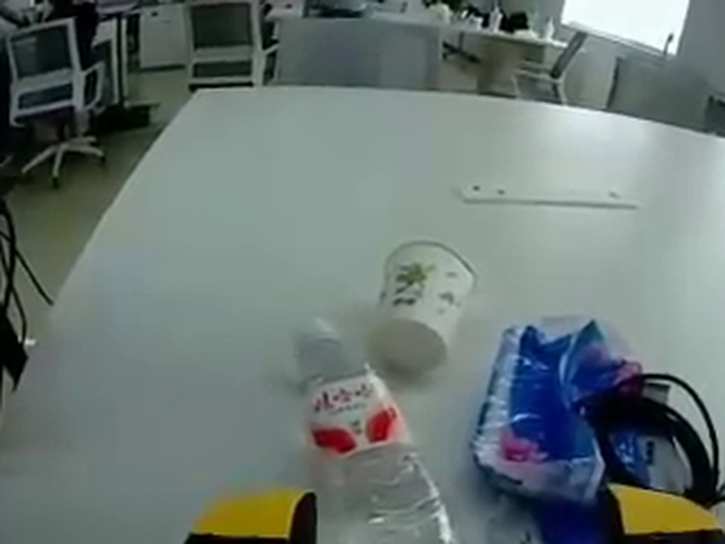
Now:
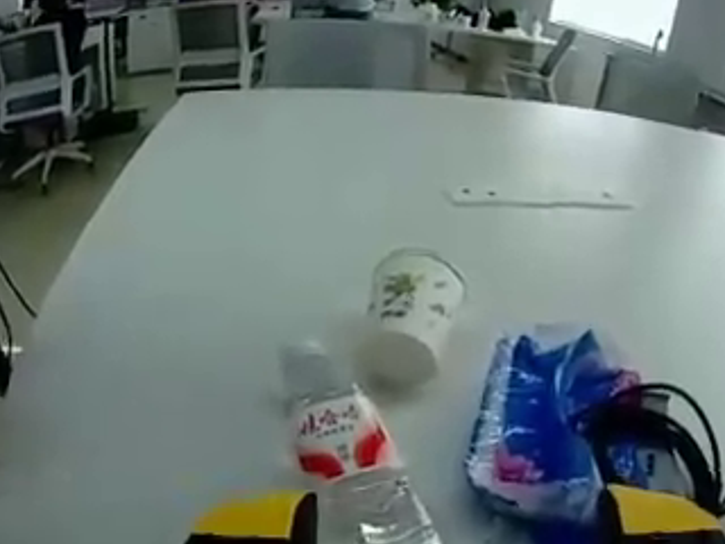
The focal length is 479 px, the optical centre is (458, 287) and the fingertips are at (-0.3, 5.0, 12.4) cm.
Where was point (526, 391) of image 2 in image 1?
[532, 377]
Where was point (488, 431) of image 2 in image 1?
[494, 415]
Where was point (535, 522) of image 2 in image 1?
[539, 501]
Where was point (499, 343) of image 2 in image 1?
[506, 332]
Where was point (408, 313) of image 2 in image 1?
[419, 301]
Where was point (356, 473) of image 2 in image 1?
[368, 447]
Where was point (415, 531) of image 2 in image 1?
[424, 503]
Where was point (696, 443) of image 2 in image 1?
[695, 432]
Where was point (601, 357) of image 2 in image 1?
[604, 347]
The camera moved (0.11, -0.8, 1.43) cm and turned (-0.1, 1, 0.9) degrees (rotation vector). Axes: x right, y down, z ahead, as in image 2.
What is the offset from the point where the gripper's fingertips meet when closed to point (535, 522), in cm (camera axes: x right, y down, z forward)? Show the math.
Same point in image 1: (539, 501)
Lens distortion: too large to triangulate
Depth by eye ≈ 24.2 cm
Right of the camera ≈ 4.3 cm
Down from the camera ≈ 13.1 cm
Offset = (right, down, depth) - fingertips = (4.3, 13.1, 24.2) - (-0.3, 5.0, 12.4) = (4.6, 8.1, 11.8) cm
Between the fingers? no
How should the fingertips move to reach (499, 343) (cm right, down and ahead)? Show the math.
Same point in image 1: (506, 332)
Lens distortion: small
With the camera's turn undone = (506, 332) rotated by (0.1, -1, -0.9) degrees = (498, 330)
Parallax in y = 330 - 343 = -13 px
Pixels from centre = 330 - 287 = 43 px
Depth = (focal length × move down - pixels from centre × move ahead) / parallax = (479 × (-0.8) - 43 × 1.43) / (-13) = (-383.2 - 61.49) / (-13) = -444.69 / (-13) = 34.2 cm
Right of the camera = (x - centre x) × depth / focal length = (499 - 458) × 34.2 / 479 = 2.9 cm
Down from the camera = (y - centre y) × depth / focal length = (343 - 287) × 34.2 / 479 = 4.0 cm
Offset = (right, down, depth) - fingertips = (2.9, 4.0, 34.2) - (-0.3, 5.0, 12.4) = (3.2, -1.0, 21.8) cm
Between the fingers? no
